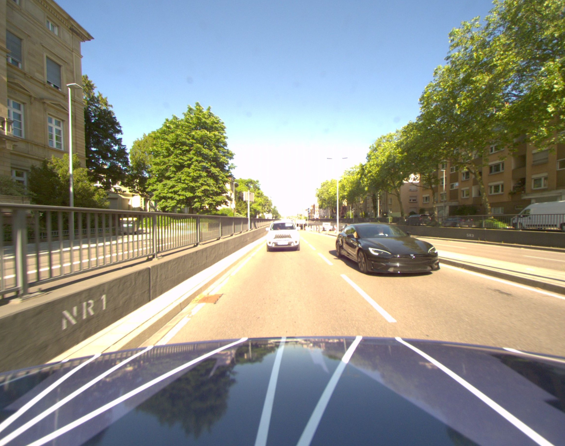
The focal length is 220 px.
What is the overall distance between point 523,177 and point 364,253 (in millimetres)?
32848

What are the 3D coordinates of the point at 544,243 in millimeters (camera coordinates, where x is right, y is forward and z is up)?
(14310, 11988, -1131)

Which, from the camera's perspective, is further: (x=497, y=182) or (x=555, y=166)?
(x=497, y=182)

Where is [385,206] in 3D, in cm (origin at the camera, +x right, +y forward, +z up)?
(2888, 6186, 460)

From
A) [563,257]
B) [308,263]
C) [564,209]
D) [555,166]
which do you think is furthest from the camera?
[555,166]

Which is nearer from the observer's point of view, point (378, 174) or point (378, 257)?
point (378, 257)

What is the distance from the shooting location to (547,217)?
17951 millimetres

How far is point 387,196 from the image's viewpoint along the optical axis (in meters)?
60.8

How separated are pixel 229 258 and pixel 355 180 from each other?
5085cm

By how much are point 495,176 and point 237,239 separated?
118 feet

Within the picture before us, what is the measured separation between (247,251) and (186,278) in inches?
262

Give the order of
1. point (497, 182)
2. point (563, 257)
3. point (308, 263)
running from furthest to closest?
point (497, 182)
point (563, 257)
point (308, 263)

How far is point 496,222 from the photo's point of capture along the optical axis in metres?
23.7

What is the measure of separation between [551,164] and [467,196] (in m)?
12.4

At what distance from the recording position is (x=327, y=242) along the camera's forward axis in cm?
1734

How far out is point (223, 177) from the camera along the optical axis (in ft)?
87.1

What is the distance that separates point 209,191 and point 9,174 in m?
14.3

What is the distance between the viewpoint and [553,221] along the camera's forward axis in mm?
17628

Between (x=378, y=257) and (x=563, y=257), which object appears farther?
(x=563, y=257)

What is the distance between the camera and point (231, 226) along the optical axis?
11.5m

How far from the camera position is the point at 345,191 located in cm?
5591

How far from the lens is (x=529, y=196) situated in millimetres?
23101

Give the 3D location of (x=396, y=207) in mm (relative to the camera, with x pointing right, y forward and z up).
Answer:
(28954, 56508, 3947)
